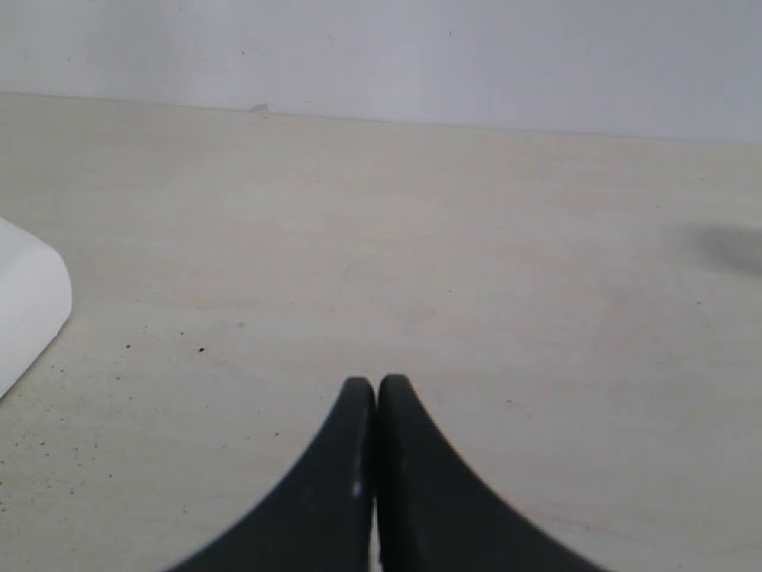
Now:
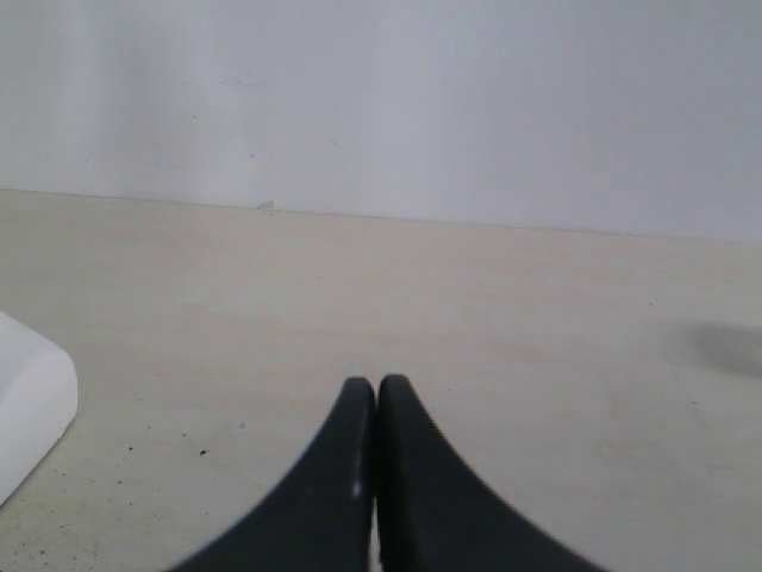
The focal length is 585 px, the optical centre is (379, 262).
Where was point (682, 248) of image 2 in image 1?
[693, 151]
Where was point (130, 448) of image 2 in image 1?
[128, 346]
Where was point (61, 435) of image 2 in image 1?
[57, 334]
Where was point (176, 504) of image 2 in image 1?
[176, 398]
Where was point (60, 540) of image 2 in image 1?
[60, 432]
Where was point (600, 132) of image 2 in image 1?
[615, 25]
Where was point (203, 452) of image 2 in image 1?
[201, 349]
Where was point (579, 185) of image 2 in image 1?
[589, 84]
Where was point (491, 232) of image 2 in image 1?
[494, 136]
